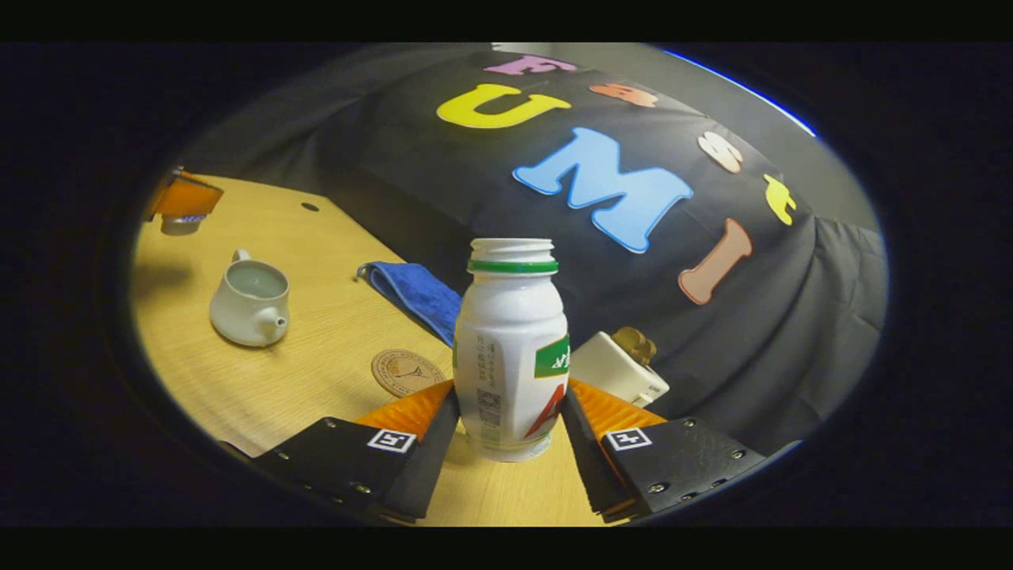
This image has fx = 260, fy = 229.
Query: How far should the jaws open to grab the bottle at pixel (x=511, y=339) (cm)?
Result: approximately 5.2 cm
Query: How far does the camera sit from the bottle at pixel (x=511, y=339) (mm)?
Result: approximately 101 mm
